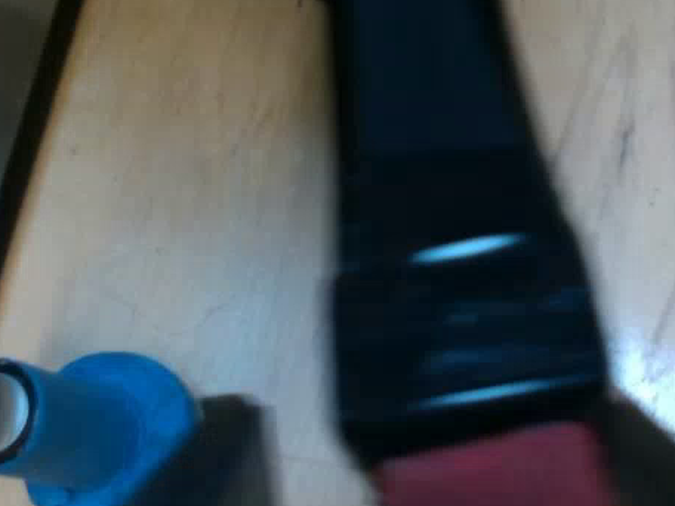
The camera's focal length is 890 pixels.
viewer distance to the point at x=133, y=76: 11.9 in.
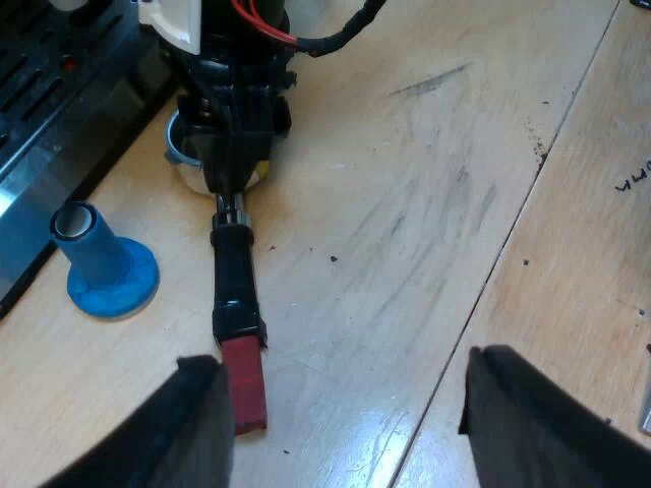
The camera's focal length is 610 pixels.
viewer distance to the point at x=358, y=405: 13.1 in.
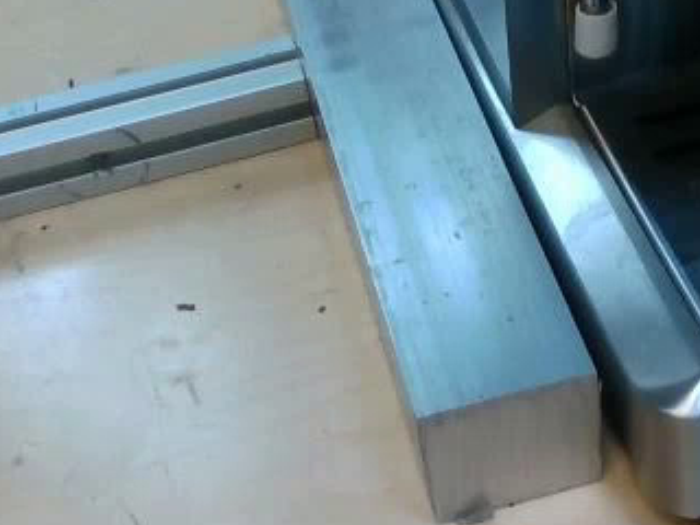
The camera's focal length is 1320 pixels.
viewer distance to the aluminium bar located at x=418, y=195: 15.9 in.
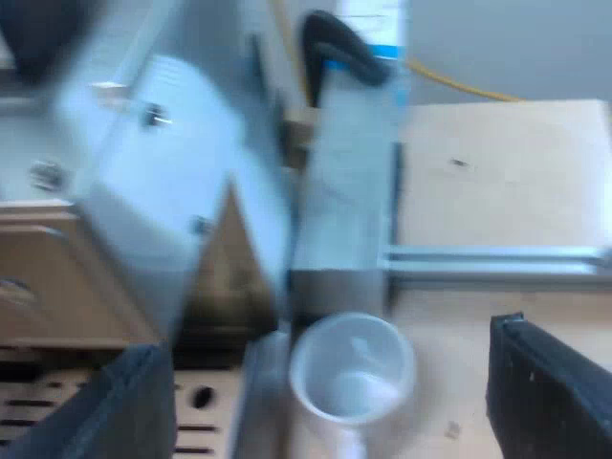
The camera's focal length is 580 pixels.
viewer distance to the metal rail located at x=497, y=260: 19.8 in.
